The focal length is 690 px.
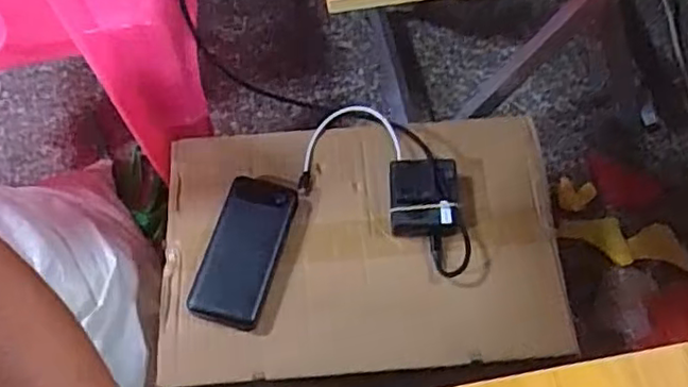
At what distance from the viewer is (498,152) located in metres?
0.768

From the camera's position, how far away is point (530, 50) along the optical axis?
768mm

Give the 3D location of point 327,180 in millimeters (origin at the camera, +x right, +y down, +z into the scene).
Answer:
(-19, -15, 776)

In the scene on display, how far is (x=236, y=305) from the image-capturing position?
69.0 cm

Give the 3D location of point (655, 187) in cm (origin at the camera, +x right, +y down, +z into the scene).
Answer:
(47.2, -0.9, 104.1)

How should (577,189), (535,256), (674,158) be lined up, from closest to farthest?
(535,256)
(577,189)
(674,158)

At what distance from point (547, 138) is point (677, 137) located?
0.666ft

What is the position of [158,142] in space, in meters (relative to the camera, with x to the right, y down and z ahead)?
(-0.225, -0.061, 0.836)

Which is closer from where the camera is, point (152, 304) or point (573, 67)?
point (152, 304)

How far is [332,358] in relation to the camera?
0.703 m

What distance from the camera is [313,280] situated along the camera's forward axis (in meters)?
0.727

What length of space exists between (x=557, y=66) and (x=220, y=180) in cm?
58.7

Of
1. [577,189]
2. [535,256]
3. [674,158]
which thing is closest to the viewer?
[535,256]

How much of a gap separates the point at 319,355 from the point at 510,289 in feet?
0.680

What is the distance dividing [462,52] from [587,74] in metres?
0.193

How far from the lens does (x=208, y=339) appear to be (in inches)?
27.29

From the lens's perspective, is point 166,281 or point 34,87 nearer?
point 166,281

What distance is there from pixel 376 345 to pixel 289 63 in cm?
62.8

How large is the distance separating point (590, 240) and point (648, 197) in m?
0.194

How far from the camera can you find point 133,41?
0.721m

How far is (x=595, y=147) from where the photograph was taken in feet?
3.372

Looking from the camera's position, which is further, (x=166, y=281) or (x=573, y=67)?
(x=573, y=67)

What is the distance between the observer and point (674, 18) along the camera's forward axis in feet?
3.632
